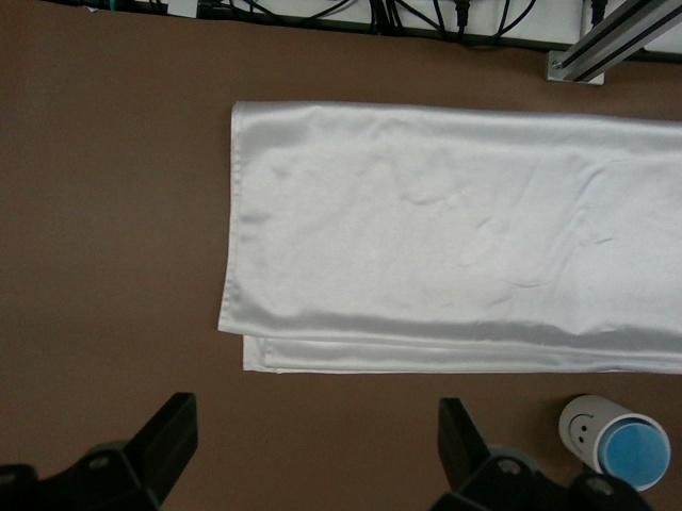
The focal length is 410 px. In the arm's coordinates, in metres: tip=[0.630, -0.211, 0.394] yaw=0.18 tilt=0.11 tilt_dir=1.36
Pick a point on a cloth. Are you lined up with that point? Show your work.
Cloth: at (408, 238)
Going straight down, the gripper lands at: (324, 312)
Error right in the image ≈ 0.115 m
Error up in the image ≈ 0.097 m
Image right, in the arm's axes = (cos(yaw), sin(yaw)) = (cos(0.18), sin(0.18)) = (0.984, 0.179)
Image up, in the arm's axes = (-sin(yaw), cos(yaw)) = (-0.179, 0.984)
Move = error right × image right + error up × image up = 0.115 × (0.984, 0.179) + 0.097 × (-0.179, 0.984) = (0.096, 0.116) m
Target = tip + move = (0.630, -0.211) + (0.096, 0.116) = (0.726, -0.095) m
Length of the move = √(0.096² + 0.116²) = 0.151 m
Lined up (within 0.02 m)? 0.151 ≥ 0.02, so no
